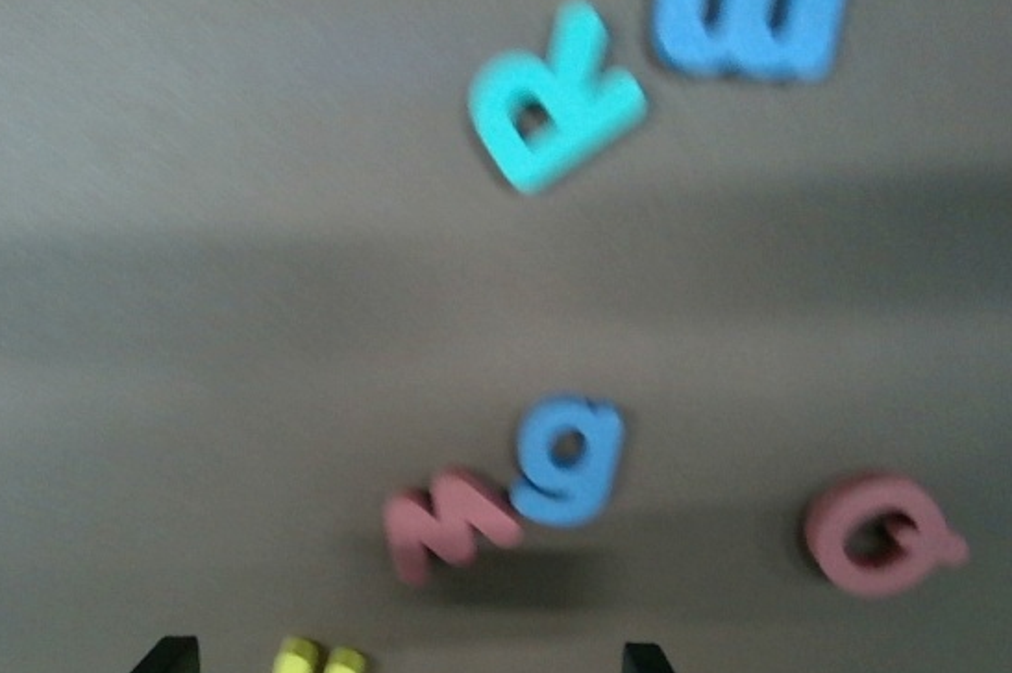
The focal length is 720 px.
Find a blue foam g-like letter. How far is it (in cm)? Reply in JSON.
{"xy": [559, 490], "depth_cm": 18.6}
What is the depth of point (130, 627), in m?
0.21
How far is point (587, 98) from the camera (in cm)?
15.4
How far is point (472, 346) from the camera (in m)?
0.18
